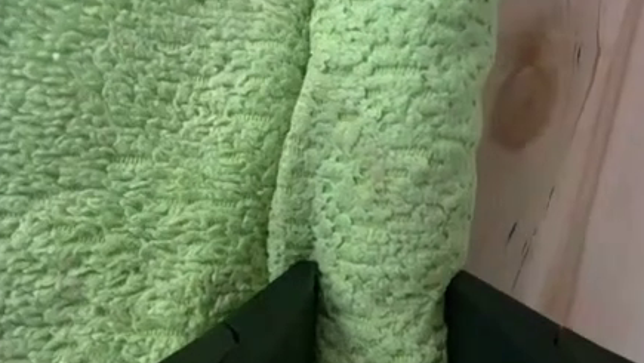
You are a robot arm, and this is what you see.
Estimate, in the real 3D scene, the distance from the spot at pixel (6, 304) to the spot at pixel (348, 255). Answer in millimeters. 82 mm.
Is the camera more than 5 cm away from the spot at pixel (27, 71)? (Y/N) Y.
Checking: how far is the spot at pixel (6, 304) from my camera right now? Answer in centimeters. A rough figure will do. 11 cm.
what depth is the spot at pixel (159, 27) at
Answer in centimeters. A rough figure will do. 12 cm.
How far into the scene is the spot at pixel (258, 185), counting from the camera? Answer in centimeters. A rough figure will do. 12 cm.
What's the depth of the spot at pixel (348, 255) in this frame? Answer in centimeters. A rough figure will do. 9 cm.
